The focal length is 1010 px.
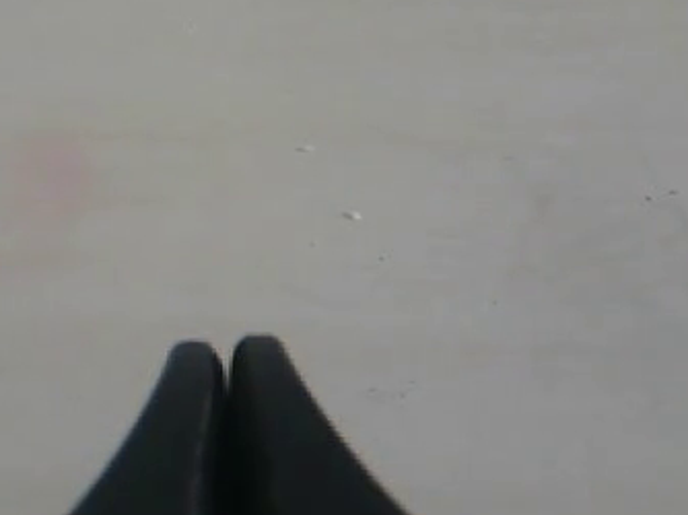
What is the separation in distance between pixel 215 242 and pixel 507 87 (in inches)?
7.40

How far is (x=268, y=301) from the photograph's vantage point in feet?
1.281

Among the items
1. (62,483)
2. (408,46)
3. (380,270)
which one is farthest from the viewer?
(408,46)

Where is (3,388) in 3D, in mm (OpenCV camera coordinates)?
(-118, 46, 350)

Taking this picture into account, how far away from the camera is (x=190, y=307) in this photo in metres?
0.386

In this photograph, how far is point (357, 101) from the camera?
19.73 inches

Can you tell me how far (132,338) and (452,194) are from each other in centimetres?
15.7

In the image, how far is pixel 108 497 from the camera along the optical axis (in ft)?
0.273

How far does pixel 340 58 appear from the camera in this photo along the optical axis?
53.4 centimetres

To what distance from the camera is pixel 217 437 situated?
95mm

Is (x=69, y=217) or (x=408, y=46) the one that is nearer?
(x=69, y=217)

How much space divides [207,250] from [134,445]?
0.321 metres

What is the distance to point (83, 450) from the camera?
33.3 centimetres

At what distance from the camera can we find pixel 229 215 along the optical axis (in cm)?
42.9

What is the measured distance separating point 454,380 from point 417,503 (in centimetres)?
5.3

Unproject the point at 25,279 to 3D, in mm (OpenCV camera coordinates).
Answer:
(-124, 9, 391)

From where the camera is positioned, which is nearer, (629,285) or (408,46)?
(629,285)

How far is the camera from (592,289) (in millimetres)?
409

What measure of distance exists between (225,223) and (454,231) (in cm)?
9.5

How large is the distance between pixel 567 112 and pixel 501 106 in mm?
31

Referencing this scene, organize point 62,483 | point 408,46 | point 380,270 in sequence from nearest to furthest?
point 62,483, point 380,270, point 408,46

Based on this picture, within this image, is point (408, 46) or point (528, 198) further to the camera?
point (408, 46)

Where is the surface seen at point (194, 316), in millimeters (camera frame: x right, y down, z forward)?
(-56, 22, 382)
